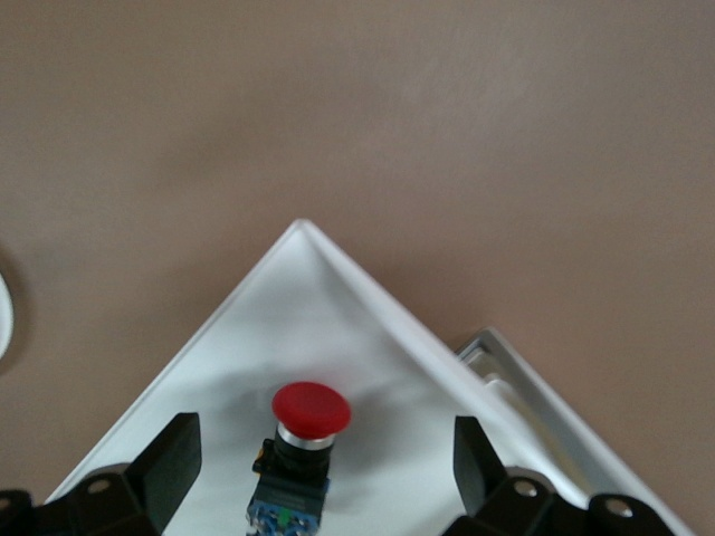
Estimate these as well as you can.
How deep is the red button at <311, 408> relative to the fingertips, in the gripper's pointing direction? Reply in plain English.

The approach depth from the fingertips to the red button at <311, 408> is about 0.040 m.

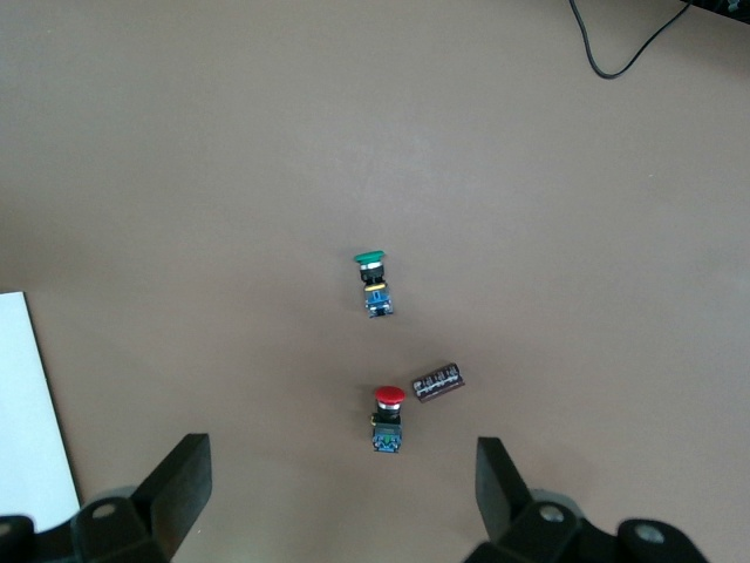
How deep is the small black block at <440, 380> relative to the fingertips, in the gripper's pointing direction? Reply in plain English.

The approach depth from the fingertips to the small black block at <440, 380> is about 0.392 m.

